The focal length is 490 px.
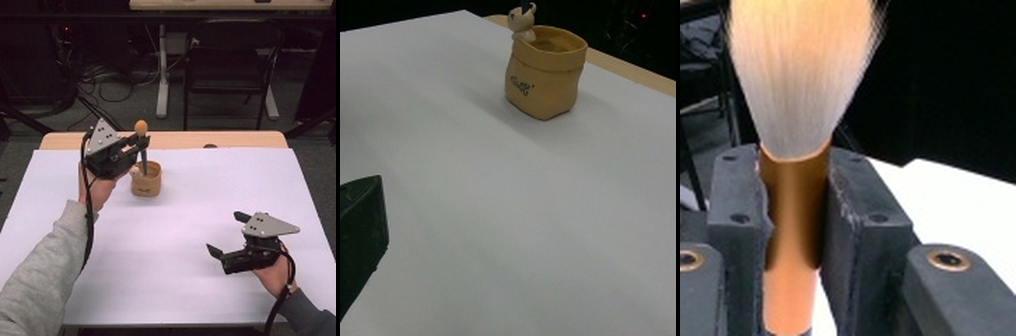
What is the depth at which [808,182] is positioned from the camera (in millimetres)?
94

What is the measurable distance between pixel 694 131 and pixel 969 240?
2.003 m

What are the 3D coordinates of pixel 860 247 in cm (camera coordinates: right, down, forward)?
(0.2, 1.3, 8.1)

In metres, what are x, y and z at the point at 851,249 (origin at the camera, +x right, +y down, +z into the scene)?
(0.000, 0.014, 0.082)

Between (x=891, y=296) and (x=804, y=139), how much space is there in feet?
0.102

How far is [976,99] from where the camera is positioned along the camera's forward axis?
1.079 m

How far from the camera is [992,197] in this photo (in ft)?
1.801

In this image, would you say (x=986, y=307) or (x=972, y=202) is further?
(x=972, y=202)

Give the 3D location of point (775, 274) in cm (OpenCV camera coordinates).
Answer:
(-1.5, 2.2, 10.1)

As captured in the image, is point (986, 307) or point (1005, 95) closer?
point (986, 307)

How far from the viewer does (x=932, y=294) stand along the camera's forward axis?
6.9 cm

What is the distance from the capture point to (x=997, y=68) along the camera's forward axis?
1.026 meters

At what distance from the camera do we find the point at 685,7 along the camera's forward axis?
1.150 meters

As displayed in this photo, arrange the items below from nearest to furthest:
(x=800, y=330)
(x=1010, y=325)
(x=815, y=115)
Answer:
(x=1010, y=325) → (x=815, y=115) → (x=800, y=330)

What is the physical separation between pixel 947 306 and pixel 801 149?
0.124 feet

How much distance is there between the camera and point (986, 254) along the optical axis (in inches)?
18.30

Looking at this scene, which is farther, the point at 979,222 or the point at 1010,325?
the point at 979,222

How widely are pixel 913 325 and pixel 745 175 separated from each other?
4.2cm

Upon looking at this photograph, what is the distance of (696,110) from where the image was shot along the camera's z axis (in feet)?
8.131

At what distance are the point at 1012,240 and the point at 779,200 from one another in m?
0.428

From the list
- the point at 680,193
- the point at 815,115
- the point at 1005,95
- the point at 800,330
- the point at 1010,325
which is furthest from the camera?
the point at 680,193

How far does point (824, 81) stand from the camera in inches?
3.24
